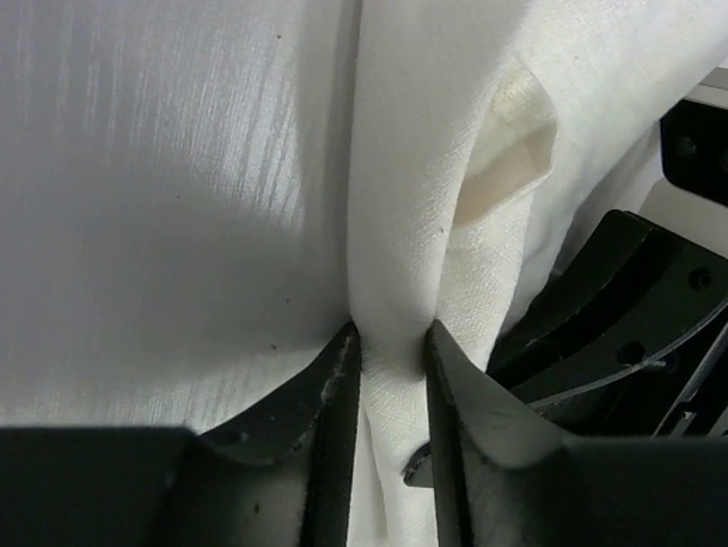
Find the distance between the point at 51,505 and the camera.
Approximately 3.3 centimetres
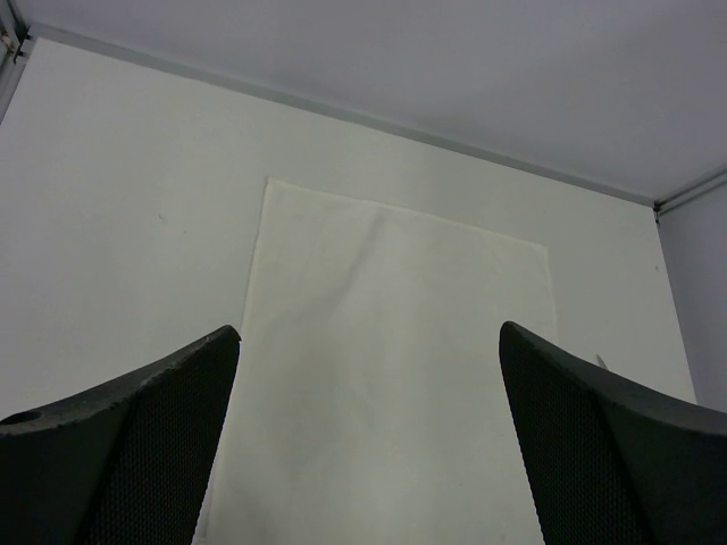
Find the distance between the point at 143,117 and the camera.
Approximately 60.4 centimetres
